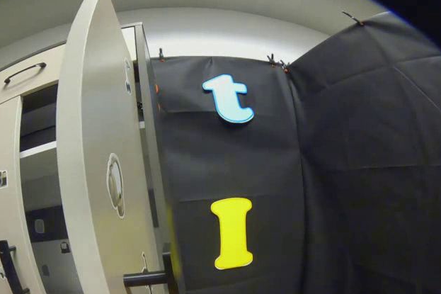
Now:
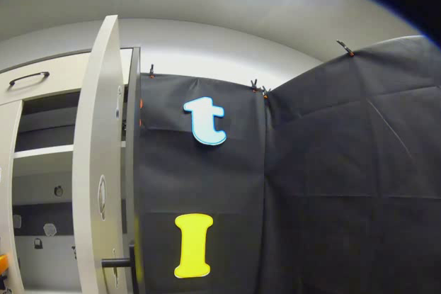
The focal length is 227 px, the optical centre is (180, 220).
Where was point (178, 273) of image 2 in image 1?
[218, 265]
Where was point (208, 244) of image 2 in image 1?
[248, 229]
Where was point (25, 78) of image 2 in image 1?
[21, 73]
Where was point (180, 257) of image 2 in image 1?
[219, 247]
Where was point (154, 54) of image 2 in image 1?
[164, 41]
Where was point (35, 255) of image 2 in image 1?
[62, 260]
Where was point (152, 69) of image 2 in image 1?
[161, 53]
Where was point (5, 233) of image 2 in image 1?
[20, 242]
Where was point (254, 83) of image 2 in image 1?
[271, 58]
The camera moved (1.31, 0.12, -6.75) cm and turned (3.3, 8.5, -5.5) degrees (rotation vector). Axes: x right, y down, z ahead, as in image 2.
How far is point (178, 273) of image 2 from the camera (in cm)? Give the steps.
Match in image 1: (218, 265)
Lens distortion: too large to triangulate
Estimated depth ≈ 85.7 cm
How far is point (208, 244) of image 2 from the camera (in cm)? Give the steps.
Match in image 1: (248, 229)
Lens distortion: small
With the camera's turn undone = (248, 229) rotated by (-3.3, -8.5, 5.5) degrees = (211, 246)
Disparity in x = 211 - 208 = 3 px, too small to triangulate
Estimated depth ≈ 87.3 cm
